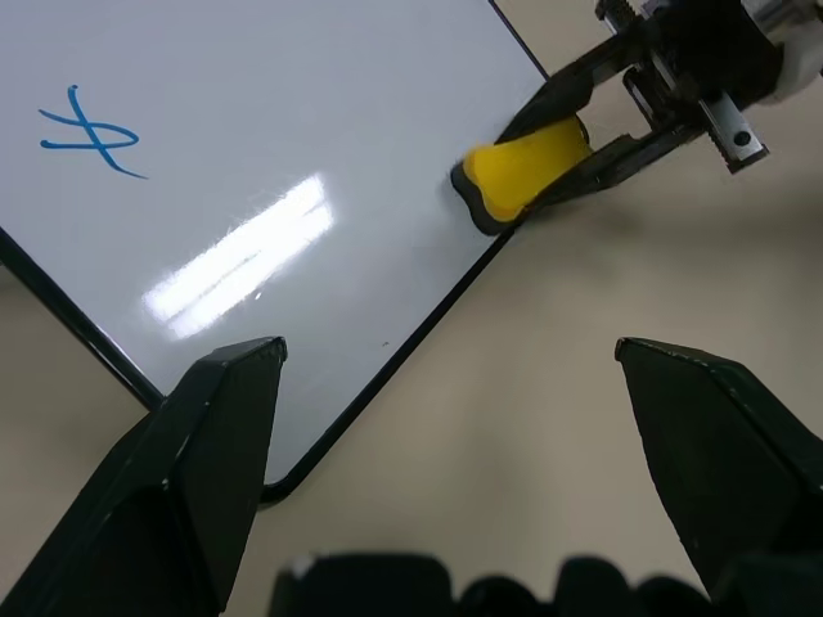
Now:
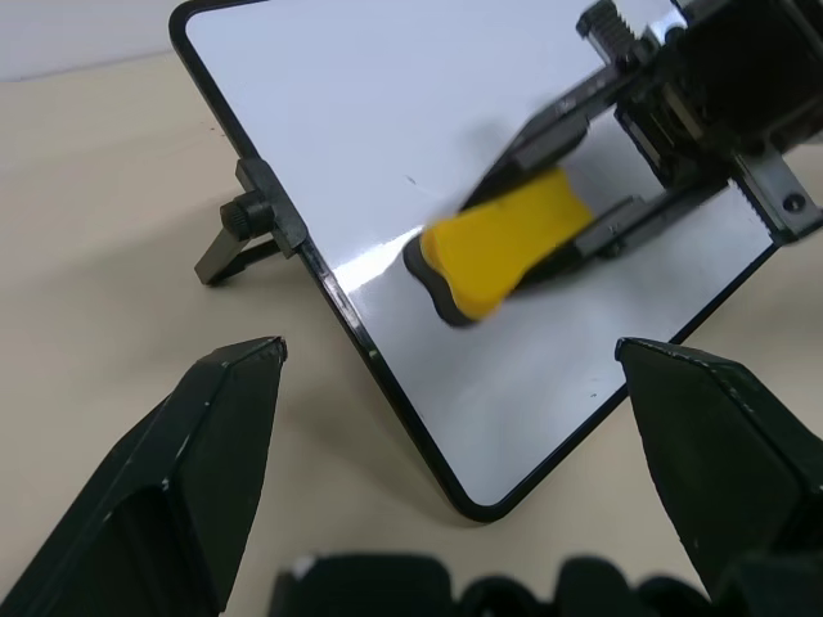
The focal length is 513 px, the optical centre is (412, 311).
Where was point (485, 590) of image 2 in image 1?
on the gripper
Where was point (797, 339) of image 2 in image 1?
[595, 253]
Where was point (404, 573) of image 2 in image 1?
on the gripper
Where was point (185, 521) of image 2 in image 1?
on the gripper
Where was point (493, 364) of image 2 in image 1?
[268, 331]
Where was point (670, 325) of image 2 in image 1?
[470, 258]
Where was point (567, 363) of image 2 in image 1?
[358, 314]
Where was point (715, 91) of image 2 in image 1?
moved
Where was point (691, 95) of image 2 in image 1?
moved
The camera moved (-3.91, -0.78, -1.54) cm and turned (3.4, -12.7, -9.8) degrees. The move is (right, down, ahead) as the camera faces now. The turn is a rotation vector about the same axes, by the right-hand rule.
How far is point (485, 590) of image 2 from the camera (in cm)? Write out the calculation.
In image 1: it moves with the camera, so can't triangulate
Depth ≈ 5.3 cm
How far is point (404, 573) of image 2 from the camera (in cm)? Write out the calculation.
In image 1: it moves with the camera, so can't triangulate
Depth ≈ 4.9 cm
